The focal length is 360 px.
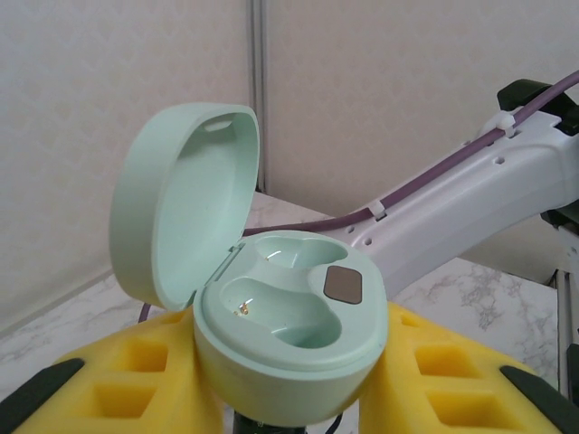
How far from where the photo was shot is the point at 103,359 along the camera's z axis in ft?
0.212

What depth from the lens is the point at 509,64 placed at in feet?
2.005

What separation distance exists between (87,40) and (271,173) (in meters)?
0.565

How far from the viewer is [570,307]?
609 millimetres

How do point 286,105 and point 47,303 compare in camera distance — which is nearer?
point 47,303

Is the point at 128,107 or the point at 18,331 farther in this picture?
the point at 128,107

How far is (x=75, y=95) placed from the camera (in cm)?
54.0

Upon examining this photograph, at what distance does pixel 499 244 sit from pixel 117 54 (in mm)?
814

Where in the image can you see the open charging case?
(289, 334)

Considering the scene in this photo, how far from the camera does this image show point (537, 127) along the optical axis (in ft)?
0.700

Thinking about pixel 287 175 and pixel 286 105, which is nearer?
pixel 286 105

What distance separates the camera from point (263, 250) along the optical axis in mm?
101

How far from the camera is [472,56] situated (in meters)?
0.635

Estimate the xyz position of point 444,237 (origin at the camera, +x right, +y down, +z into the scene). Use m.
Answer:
(0.102, 0.013, 0.228)

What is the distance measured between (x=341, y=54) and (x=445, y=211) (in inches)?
25.51

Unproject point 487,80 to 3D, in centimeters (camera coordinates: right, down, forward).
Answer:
(36.5, -24.7, 63.9)

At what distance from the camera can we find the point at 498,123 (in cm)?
22.7

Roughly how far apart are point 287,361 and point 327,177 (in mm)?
867
